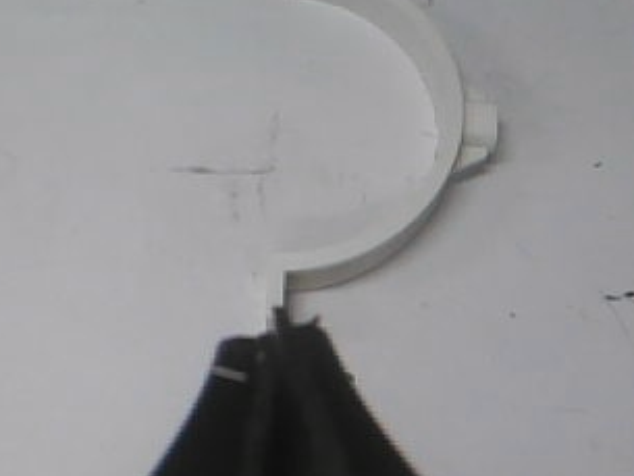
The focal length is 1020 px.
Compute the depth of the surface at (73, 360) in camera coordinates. 13 in
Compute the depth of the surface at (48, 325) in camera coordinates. 13 in
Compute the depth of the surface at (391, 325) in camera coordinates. 13 in
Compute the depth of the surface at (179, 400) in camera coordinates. 13 in
